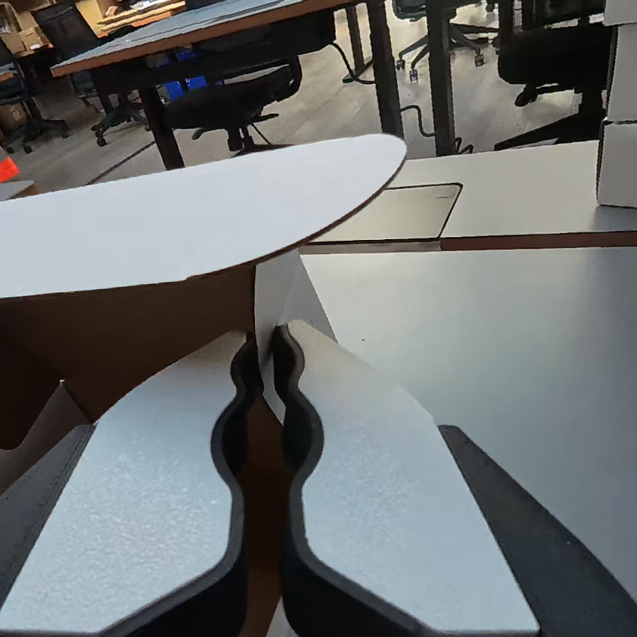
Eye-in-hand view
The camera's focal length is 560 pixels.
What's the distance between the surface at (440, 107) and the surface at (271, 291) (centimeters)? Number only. 196.9
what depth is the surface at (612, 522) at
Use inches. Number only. 8.0
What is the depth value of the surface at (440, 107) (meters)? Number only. 1.940
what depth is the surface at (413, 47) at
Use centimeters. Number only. 410.8
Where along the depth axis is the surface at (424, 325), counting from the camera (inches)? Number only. 12.8
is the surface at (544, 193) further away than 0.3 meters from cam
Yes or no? yes
